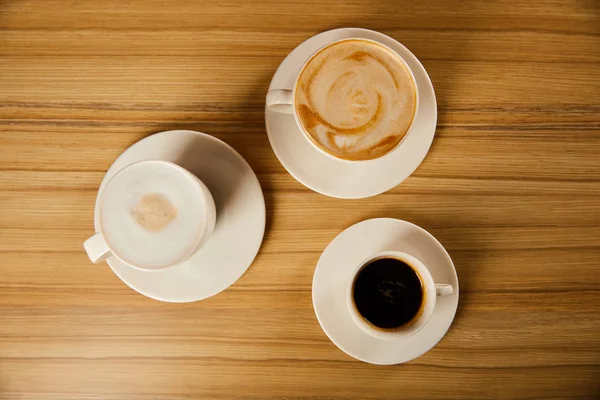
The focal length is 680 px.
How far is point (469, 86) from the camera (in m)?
0.636
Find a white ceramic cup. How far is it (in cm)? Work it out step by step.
Position in the image: (289, 102)
Endpoints: (267, 104), (417, 98)
Apparent span = √((417 - 267)² + (104 - 98)²) = 150 px
Real span ≈ 12.5 cm
Depth = focal length × real span / apparent span = 680 × 12.5 / 150 = 56.7 cm
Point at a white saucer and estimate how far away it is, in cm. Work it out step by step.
Position in the image: (228, 224)
Endpoints: (200, 298), (204, 134)
Apparent span = √((204 - 200)² + (298 - 134)²) = 164 px
Real span ≈ 14.7 cm
Depth = focal length × real span / apparent span = 680 × 14.7 / 164 = 61.0 cm
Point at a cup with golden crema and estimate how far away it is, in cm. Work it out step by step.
Position in the image: (351, 100)
Endpoints: (267, 100), (417, 100)
Apparent span = 417 - 267 = 150 px
Real span ≈ 12.7 cm
Depth = focal length × real span / apparent span = 680 × 12.7 / 150 = 57.6 cm
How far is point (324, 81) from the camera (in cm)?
57.7
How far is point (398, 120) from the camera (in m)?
0.573
